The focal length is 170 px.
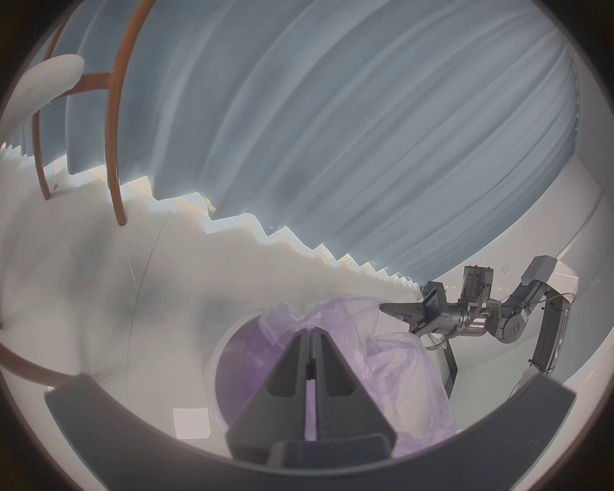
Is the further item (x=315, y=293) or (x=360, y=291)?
(x=360, y=291)

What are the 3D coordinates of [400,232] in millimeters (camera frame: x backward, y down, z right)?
(-780, -72, 481)

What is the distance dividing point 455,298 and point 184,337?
2095 millimetres

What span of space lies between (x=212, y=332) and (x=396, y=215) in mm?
758

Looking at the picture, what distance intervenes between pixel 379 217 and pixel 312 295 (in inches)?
16.98

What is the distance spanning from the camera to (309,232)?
687 millimetres

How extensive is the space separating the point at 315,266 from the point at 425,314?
0.580 metres

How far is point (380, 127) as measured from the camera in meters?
0.418

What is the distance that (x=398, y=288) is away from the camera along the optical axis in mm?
1273

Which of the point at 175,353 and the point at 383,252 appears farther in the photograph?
the point at 383,252

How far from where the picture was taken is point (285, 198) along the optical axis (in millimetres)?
515

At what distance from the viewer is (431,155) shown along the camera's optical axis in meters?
0.483

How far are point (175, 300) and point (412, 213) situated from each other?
0.968 meters

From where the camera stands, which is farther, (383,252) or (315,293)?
(383,252)

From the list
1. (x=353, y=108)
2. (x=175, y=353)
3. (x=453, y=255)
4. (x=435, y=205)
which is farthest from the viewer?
(x=453, y=255)

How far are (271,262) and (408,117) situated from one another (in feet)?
2.259

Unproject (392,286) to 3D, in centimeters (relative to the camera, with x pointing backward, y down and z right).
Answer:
(-121.8, 32.1, 68.7)

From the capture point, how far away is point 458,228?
2.644 feet

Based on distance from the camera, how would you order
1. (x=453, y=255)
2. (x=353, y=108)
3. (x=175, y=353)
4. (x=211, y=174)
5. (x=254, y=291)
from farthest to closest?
(x=453, y=255) > (x=254, y=291) > (x=211, y=174) > (x=353, y=108) > (x=175, y=353)

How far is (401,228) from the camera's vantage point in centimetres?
76.7

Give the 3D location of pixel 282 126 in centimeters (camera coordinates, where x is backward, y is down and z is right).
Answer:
(-34.3, -28.9, -5.8)

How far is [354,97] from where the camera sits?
333 mm

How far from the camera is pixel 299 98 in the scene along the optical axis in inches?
11.43
